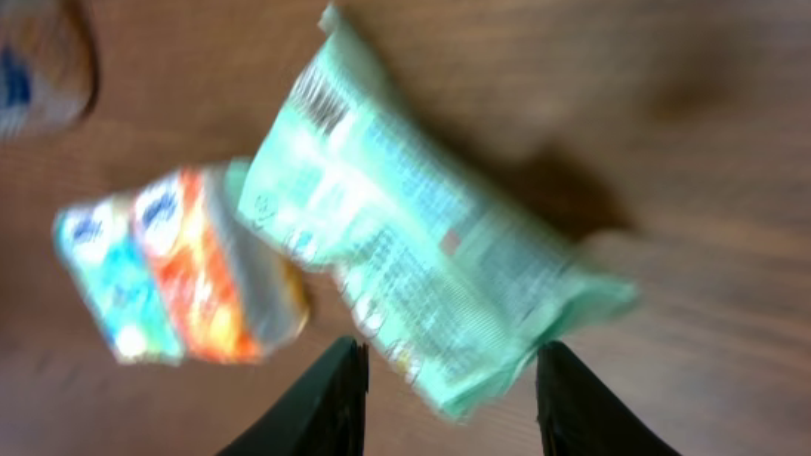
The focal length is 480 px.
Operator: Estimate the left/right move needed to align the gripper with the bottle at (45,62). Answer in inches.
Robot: Left by 7 inches
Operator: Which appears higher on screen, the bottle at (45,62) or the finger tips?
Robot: The bottle at (45,62)
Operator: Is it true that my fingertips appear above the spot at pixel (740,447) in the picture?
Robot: Yes
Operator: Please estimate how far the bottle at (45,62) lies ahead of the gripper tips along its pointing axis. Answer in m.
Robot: 0.12 meters
